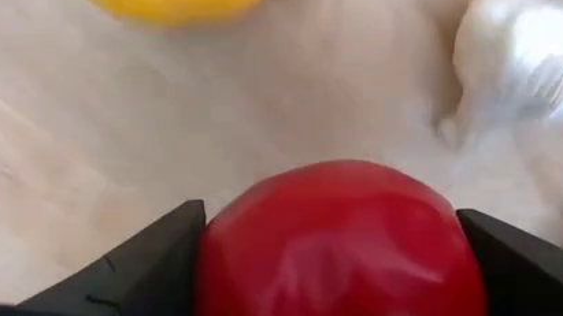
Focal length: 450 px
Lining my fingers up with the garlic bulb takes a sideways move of 5.4 centimeters to the right.
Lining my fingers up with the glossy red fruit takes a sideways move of 0.4 centimeters to the left.
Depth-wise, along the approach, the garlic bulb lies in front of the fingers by 2.9 centimeters.
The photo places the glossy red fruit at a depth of 7.8 centimeters.
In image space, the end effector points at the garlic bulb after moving up.
